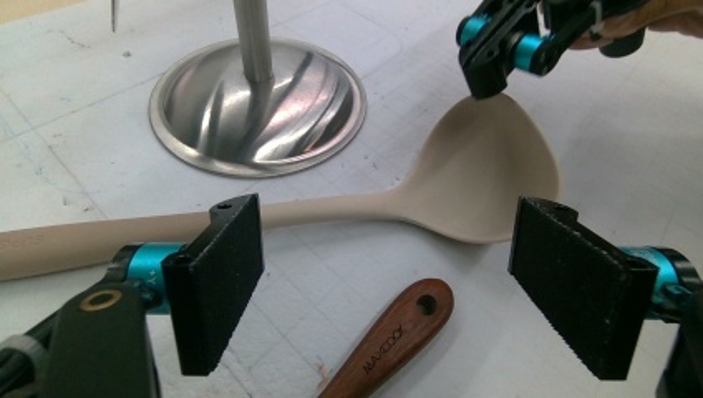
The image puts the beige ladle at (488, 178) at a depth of 20.0 cm.
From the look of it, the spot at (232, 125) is 23.3 cm from the camera.
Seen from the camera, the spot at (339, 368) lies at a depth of 15.9 cm.
